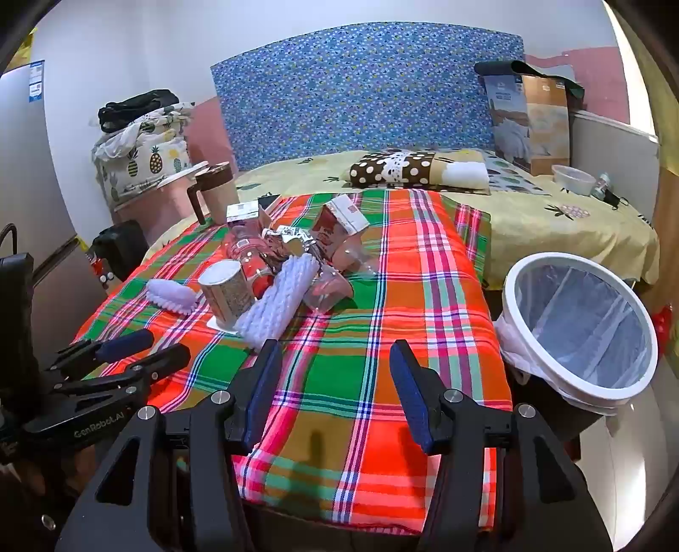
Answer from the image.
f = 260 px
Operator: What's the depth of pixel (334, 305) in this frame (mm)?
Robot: Estimated at 275 millimetres.
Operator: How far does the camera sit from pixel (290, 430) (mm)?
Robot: 160 millimetres from the camera.
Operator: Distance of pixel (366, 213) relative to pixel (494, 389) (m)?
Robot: Looks like 0.357 metres.
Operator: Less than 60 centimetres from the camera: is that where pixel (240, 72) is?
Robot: No
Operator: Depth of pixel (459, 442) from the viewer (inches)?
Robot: I'd estimate 2.1 inches.
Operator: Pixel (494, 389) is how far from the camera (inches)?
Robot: Roughly 6.3 inches from the viewpoint.
